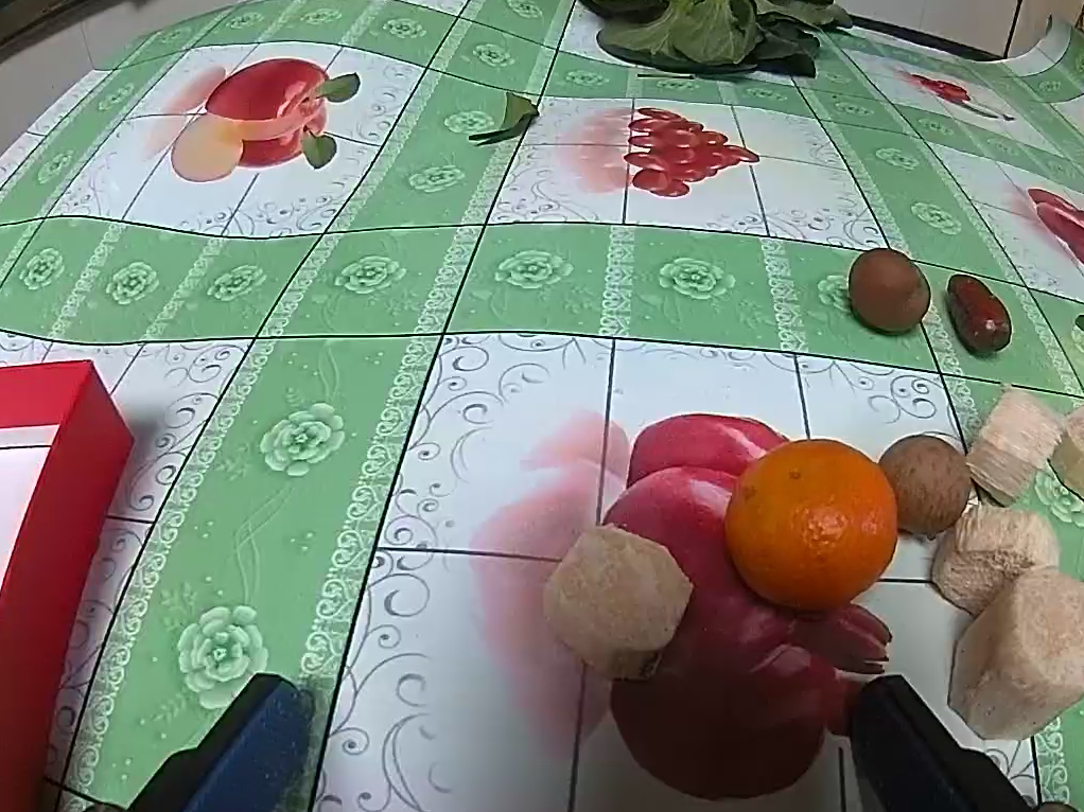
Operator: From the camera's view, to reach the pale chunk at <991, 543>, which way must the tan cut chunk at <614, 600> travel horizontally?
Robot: right
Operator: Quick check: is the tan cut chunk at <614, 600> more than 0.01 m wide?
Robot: Yes
